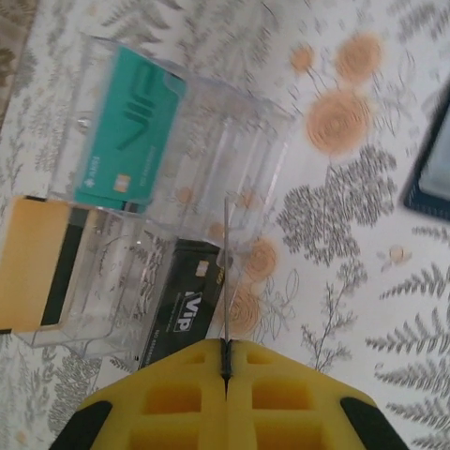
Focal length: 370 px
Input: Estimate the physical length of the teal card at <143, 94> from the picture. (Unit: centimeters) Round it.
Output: 9
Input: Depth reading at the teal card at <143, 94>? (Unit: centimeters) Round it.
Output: 22
